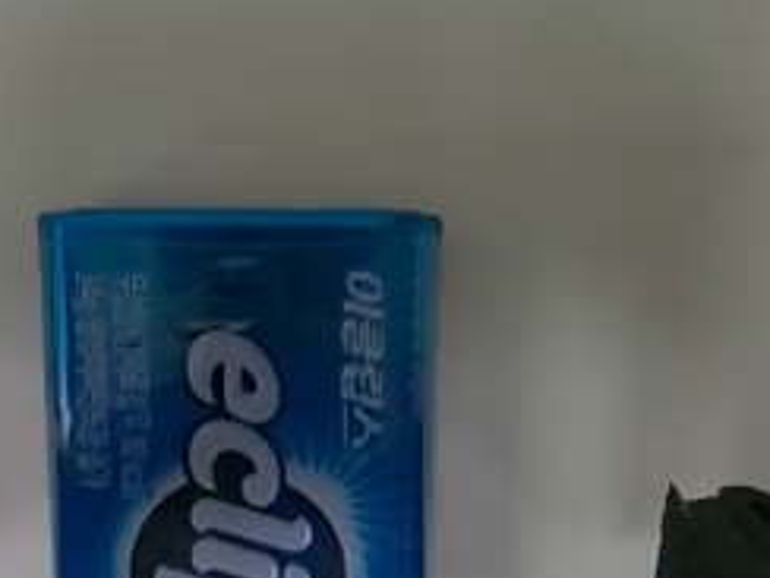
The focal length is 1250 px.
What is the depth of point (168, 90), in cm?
13.5
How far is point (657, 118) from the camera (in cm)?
13.5
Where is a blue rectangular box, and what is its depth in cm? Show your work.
Position in the image: (238, 355)
Edges: (55, 573), (424, 573)
Size in the image = 424 - 55 = 369 px
Actual size ≈ 3.6 cm
Distance = focal length · actual size / size in the image = 1250 · 3.6 / 369 = 12.2 cm
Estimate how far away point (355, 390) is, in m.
0.116
